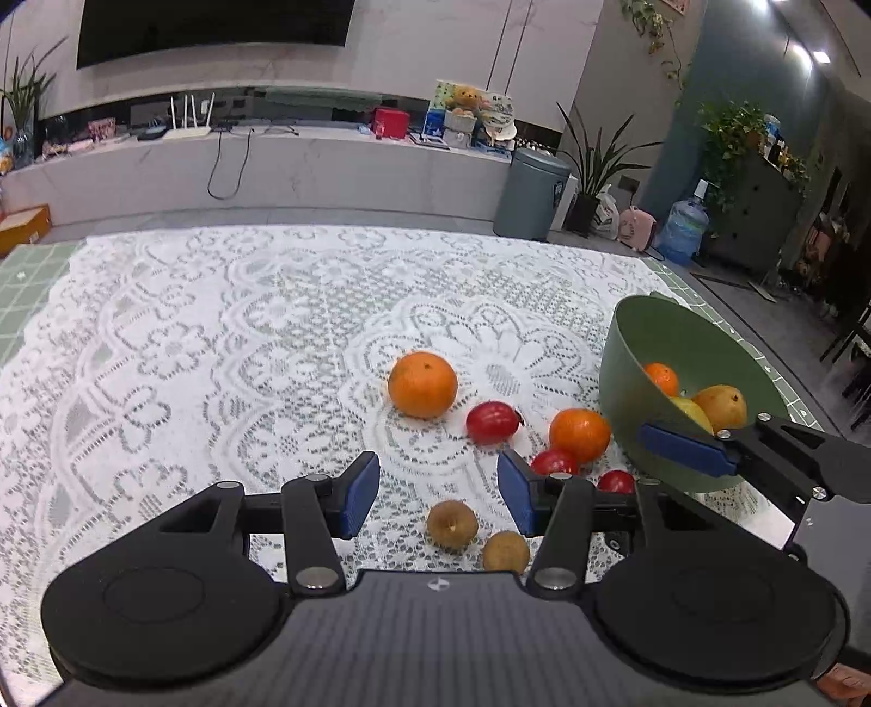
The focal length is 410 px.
**Which way along the image's horizontal axis does the large orange at pixel (x=422, y=384) need to go to meet the brownish pear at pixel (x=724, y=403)? Reply with left or right.**
right

**In the image, is the grey bin at pixel (x=533, y=190) down or up with respect to the brownish pear?**
up

**The green bowl at pixel (x=651, y=330) is fixed in place; which horizontal direction should the large orange at pixel (x=422, y=384) be shifted to reach it?**
right

